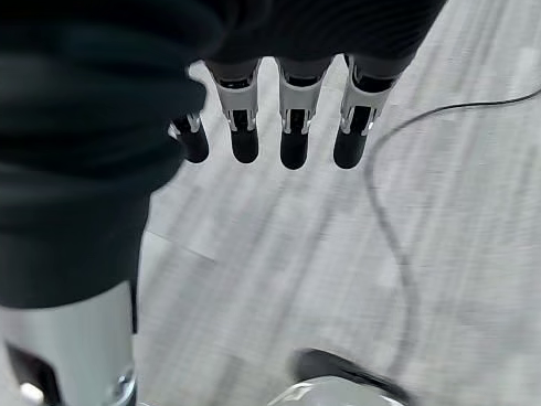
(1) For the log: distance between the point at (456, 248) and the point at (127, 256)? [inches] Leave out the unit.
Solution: 26.6
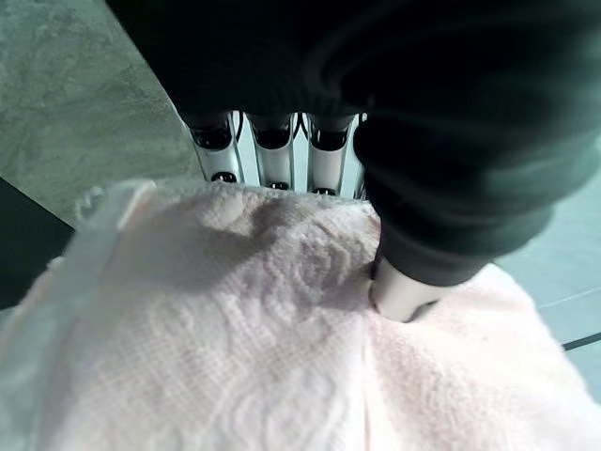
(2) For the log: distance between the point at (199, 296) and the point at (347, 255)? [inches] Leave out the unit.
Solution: 2.1
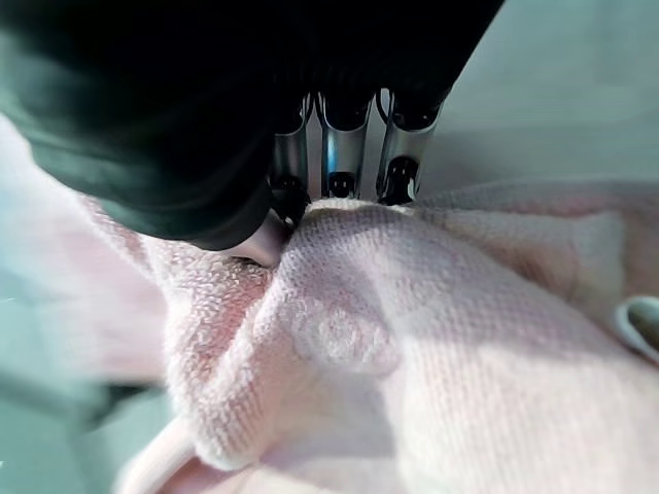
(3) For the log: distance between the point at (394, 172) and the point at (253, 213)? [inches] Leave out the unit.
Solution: 2.4
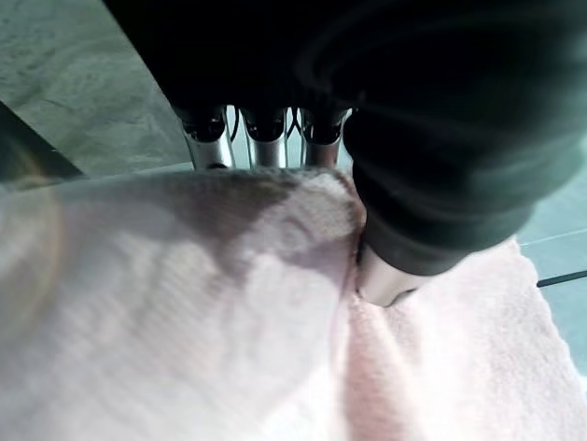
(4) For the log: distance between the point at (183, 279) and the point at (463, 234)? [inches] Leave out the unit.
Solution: 4.2
